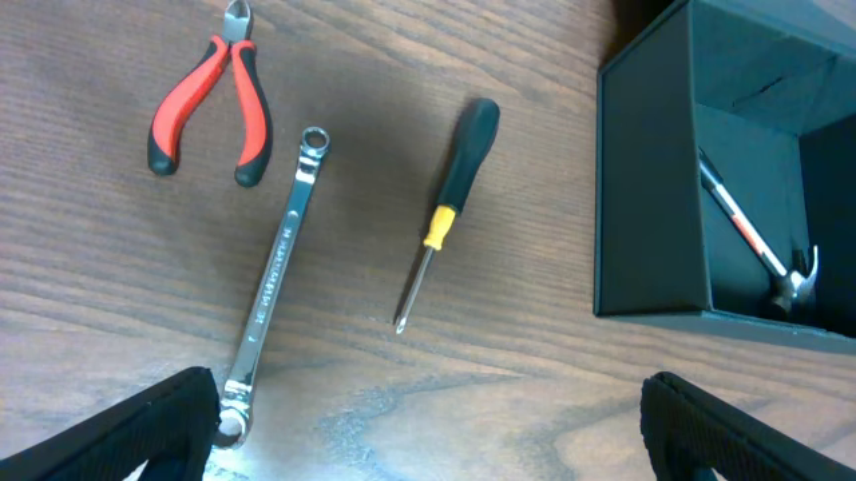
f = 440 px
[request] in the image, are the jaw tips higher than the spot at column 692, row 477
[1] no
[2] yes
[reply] 2
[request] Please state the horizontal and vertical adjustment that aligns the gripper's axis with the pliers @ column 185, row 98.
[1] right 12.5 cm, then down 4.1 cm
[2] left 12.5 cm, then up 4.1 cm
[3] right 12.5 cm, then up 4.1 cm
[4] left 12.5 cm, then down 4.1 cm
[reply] 2
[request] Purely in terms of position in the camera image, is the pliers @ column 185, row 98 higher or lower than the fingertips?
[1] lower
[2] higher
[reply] 2
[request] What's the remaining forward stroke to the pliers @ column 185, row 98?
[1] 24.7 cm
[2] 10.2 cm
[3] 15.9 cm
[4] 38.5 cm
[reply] 3
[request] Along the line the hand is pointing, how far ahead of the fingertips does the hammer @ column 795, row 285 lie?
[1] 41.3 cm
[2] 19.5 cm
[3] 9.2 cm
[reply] 2
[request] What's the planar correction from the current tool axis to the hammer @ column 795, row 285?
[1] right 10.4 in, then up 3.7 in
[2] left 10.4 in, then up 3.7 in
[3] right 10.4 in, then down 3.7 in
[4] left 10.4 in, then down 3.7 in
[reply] 3
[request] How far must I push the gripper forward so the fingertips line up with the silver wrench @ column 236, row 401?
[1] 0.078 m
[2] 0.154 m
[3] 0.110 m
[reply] 1
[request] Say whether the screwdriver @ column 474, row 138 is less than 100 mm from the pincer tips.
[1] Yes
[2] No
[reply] 2
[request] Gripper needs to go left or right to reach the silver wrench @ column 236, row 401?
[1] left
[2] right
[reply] 1
